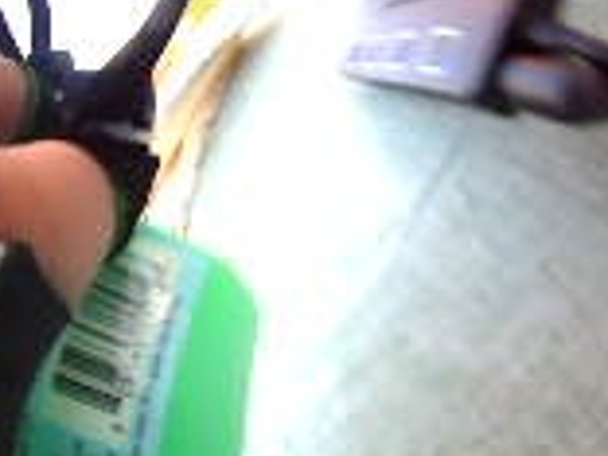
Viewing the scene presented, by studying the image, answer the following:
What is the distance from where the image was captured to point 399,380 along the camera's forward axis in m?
0.086

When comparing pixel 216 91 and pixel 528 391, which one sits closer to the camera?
pixel 528 391

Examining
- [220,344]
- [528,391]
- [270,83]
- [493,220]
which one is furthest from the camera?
[270,83]

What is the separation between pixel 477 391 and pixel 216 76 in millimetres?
327

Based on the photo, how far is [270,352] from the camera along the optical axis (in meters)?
0.127

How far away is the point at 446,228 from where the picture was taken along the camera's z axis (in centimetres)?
9.1

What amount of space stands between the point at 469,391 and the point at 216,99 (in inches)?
11.31

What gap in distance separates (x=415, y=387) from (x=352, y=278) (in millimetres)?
44

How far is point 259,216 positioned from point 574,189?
13.6cm

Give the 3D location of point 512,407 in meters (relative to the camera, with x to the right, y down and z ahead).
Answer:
(0.050, 0.046, 0.060)

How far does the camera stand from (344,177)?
0.423 ft

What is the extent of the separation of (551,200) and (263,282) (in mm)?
118

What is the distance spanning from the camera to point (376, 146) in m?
0.122

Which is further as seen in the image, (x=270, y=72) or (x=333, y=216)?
(x=270, y=72)

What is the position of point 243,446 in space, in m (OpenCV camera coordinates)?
(-0.031, 0.097, 0.122)

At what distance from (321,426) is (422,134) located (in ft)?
0.370

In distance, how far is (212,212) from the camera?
198mm

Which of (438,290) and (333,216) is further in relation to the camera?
(333,216)

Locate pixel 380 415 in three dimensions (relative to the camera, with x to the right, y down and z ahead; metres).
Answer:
(0.022, 0.059, 0.087)

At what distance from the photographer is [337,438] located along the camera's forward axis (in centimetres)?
9.4

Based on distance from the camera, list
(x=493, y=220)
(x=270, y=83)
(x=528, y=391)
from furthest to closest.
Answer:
(x=270, y=83), (x=493, y=220), (x=528, y=391)

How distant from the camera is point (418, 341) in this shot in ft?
0.281

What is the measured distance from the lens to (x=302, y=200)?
0.142m
